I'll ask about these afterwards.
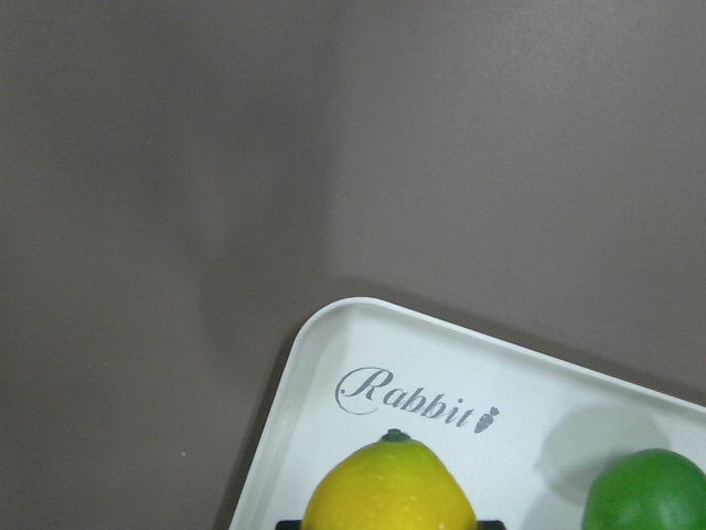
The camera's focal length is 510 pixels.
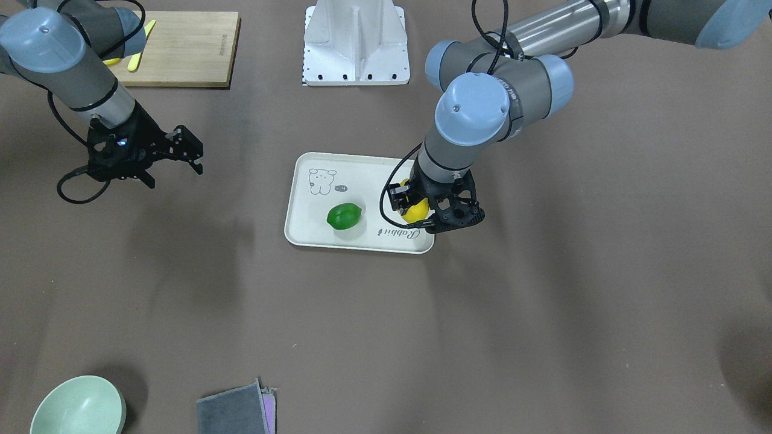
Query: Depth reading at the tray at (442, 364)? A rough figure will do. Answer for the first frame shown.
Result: 0.27 m.
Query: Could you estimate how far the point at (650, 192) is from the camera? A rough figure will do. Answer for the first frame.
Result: 0.27 m.
